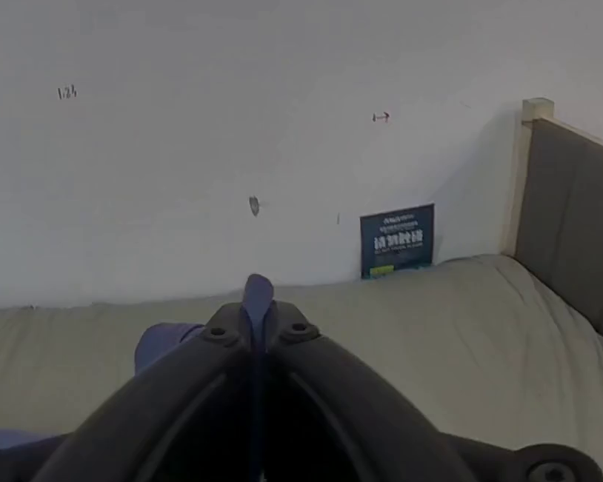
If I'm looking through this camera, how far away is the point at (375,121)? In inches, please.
Approx. 31.8 inches
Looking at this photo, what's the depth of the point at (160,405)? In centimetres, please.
Approx. 7.2 centimetres
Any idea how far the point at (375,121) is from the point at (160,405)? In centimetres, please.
Approx. 80.1 centimetres
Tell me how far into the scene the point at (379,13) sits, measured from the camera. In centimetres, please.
Approx. 69.9 centimetres
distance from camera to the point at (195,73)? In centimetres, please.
Approx. 70.7 centimetres
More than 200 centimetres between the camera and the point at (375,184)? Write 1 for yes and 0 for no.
0
